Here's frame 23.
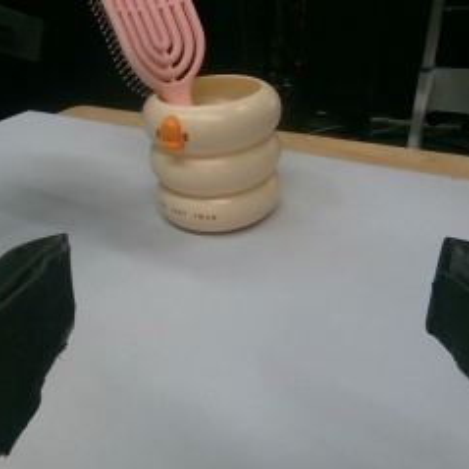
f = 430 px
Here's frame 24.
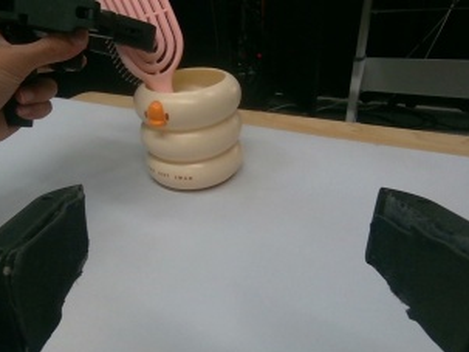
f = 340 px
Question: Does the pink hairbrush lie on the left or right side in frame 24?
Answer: Left.

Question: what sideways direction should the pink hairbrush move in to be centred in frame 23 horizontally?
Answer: Right.

